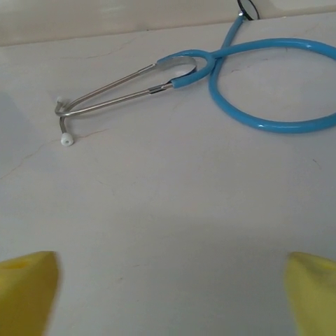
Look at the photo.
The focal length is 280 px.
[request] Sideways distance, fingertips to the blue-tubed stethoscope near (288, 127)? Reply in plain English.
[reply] To line the gripper up with the blue-tubed stethoscope near (288, 127), it needs to move 0.093 meters right.
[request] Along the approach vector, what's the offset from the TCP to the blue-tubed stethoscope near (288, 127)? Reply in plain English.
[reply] In the pointing direction, the distance still to close between the jaws and the blue-tubed stethoscope near (288, 127) is 0.140 meters.
